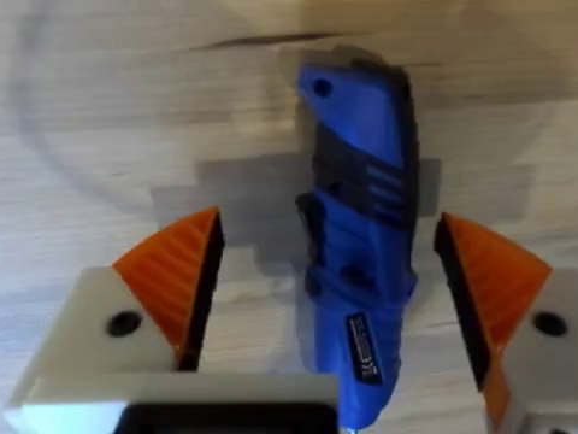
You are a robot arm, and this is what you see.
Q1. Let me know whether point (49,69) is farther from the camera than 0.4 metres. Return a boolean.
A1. False

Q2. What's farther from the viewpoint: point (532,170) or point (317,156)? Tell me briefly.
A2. The farther one is point (532,170).

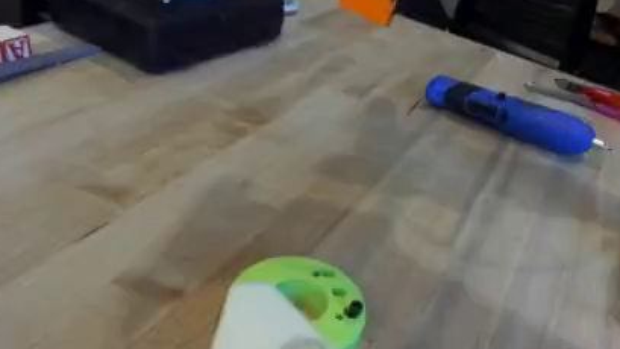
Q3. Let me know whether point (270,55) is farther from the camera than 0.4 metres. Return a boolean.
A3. True

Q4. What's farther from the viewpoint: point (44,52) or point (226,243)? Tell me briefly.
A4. The farther one is point (44,52).

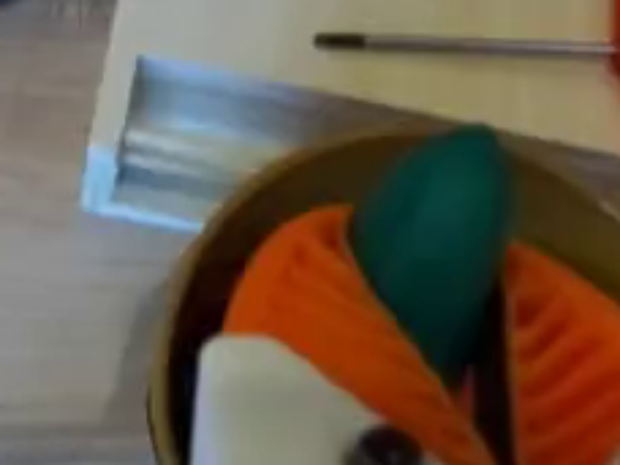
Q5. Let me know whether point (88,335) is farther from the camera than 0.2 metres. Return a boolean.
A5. True

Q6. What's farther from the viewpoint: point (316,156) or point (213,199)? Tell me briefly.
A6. The farther one is point (213,199).

